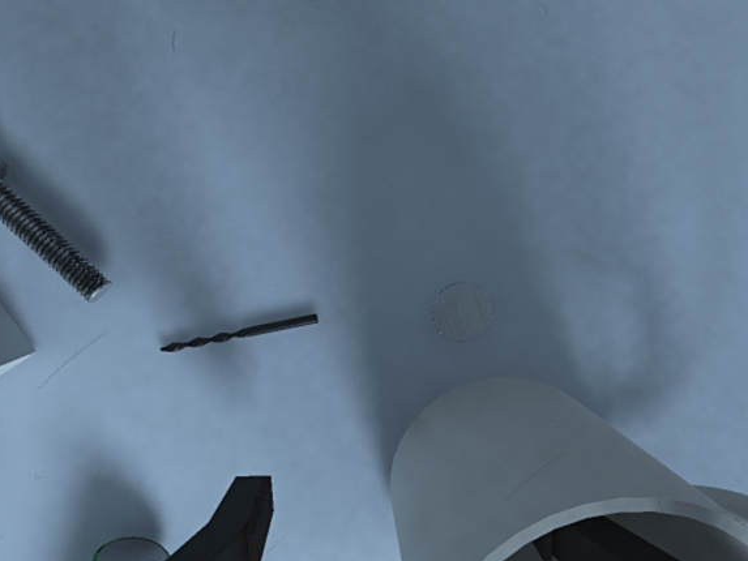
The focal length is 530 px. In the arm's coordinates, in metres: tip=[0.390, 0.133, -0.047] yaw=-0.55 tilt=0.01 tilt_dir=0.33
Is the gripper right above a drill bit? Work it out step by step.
Drill bit: at (244, 333)
Spot straight below the gripper: (384, 454)
Gap right in the image: about -0.046 m
Gap up in the image: about 0.048 m
Image right, in the arm's axes = (cos(yaw), sin(yaw)) = (cos(-0.55), sin(-0.55)) = (0.853, -0.523)
Image up, in the arm's axes = (-sin(yaw), cos(yaw)) = (0.523, 0.853)
Move = gap right * image right + gap up * image up = -0.046 * (0.853, -0.523) + 0.048 * (0.523, 0.853) = (-0.014, 0.065) m
Target = tip + move = (0.390, 0.133) + (-0.014, 0.065) = (0.376, 0.198) m
Distance to move = sqrt((-0.014)^2 + 0.065^2) = 0.066 m
Lined up (within 0.02 m)? 0.066 >= 0.02, so no
